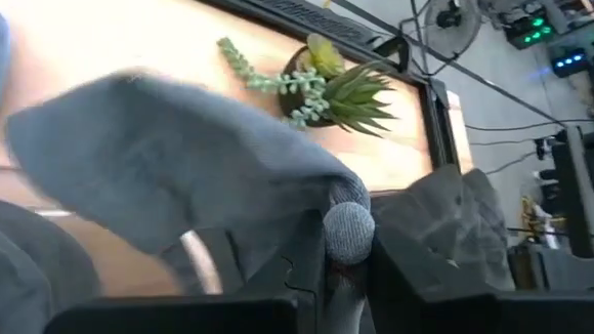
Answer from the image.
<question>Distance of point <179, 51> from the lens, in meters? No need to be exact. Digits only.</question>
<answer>0.35</answer>
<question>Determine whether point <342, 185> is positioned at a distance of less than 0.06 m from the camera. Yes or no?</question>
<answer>no</answer>
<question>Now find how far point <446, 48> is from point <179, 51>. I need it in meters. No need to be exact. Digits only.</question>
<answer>2.44</answer>
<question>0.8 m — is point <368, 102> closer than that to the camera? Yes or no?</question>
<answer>yes</answer>
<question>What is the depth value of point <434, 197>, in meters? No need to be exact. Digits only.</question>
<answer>0.31</answer>
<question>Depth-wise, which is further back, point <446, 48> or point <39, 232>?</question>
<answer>point <446, 48></answer>
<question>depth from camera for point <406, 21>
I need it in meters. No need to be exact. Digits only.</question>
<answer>2.63</answer>
